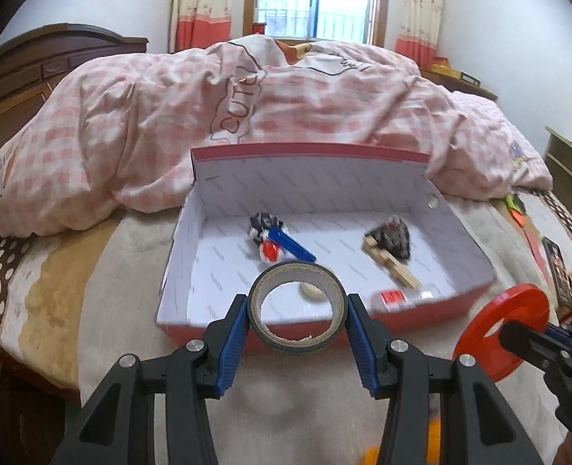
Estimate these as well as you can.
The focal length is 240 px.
- Estimate the camera's range to the pink checked quilt near (135, 131). Measure in cm.
- 25 centimeters
- Am I right that the blue-and-red toy is closer to the camera than the spot at (328, 189), or not? (Y/N)
- Y
- What depth does the camera see the open red box near (440, 307) at (cm)?
- 15 centimeters
